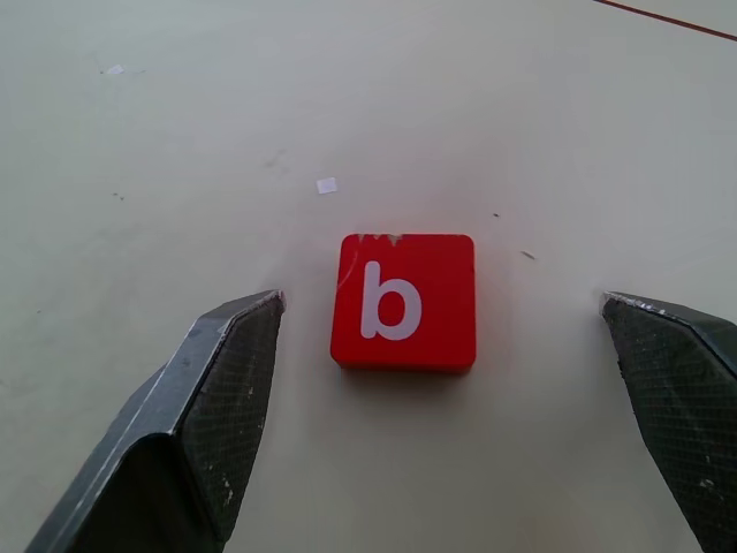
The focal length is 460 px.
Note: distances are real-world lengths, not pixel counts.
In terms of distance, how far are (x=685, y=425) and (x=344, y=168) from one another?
0.09 metres

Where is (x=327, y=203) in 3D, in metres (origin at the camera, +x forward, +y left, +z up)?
(0.118, 0.009, 0.019)

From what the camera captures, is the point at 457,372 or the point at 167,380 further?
the point at 457,372

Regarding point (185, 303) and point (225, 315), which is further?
point (185, 303)

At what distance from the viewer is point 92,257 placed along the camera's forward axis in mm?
118

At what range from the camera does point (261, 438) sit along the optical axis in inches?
3.68

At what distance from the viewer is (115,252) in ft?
0.39

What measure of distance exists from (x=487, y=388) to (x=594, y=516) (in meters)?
0.03

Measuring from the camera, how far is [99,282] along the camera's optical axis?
11.5 centimetres

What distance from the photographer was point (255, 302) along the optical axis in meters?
0.10

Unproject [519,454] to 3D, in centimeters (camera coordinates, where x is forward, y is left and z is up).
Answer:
(8.9, -3.1, -3.5)

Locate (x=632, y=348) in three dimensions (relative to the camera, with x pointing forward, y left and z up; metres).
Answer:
(0.087, -0.052, -0.014)

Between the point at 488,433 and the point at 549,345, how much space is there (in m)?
0.02

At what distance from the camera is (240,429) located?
0.246ft

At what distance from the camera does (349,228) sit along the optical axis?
114 mm

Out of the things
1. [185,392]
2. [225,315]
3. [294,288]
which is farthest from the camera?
[294,288]

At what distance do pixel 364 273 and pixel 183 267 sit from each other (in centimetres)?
4.9

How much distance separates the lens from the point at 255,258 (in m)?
0.11

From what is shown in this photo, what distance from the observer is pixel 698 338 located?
7.0cm

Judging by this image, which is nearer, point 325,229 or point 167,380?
point 167,380

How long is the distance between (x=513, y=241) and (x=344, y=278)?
1.66 inches

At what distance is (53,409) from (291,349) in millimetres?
56

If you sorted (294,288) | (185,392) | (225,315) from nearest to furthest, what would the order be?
(185,392)
(225,315)
(294,288)
